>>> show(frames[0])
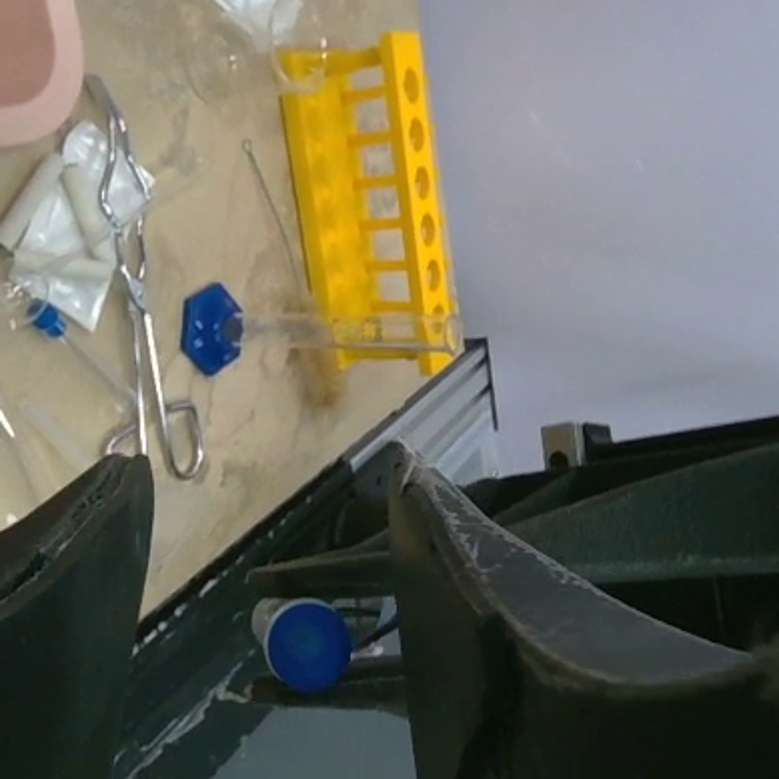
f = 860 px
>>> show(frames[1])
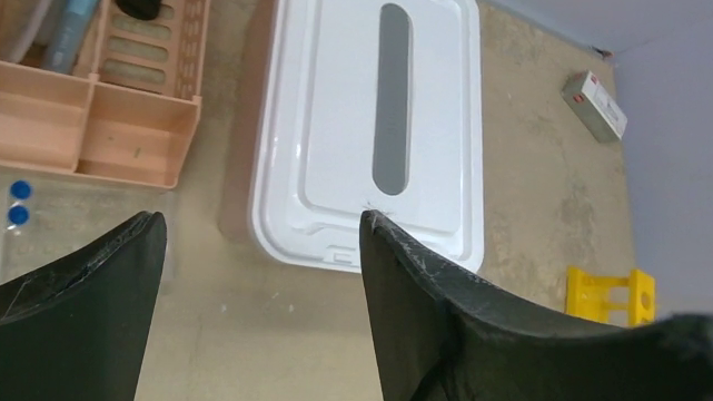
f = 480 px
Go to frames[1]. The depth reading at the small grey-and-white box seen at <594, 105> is 29.6 in.
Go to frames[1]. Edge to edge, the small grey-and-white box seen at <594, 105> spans 2.5 in.
